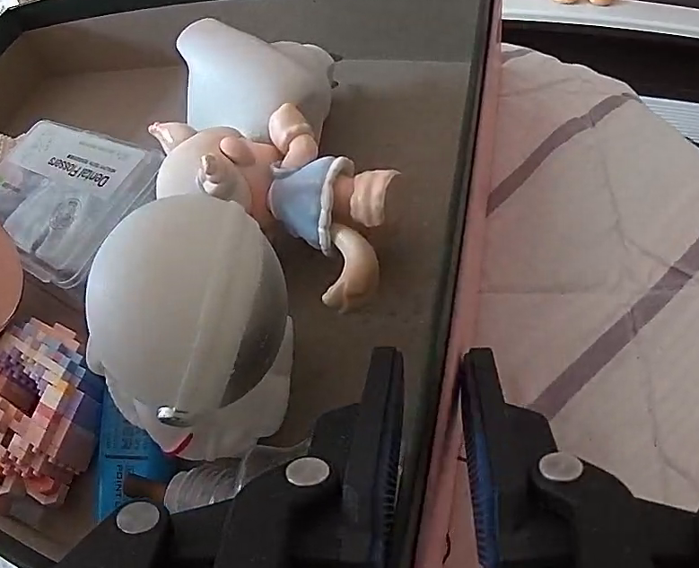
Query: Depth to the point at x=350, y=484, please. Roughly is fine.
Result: 8 cm.
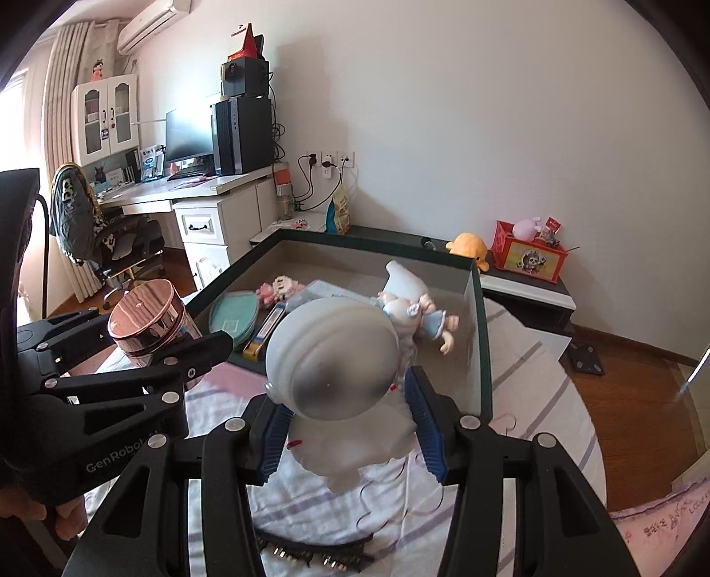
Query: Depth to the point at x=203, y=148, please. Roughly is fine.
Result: 121 cm.
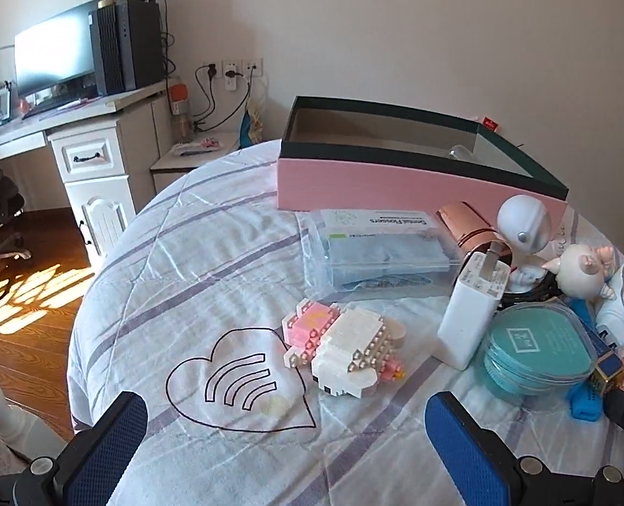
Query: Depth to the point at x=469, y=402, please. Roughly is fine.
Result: 14 cm.
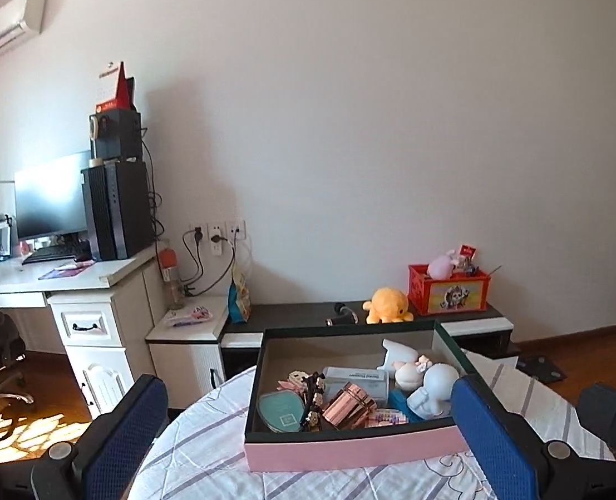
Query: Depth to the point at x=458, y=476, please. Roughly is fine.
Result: 28 cm.
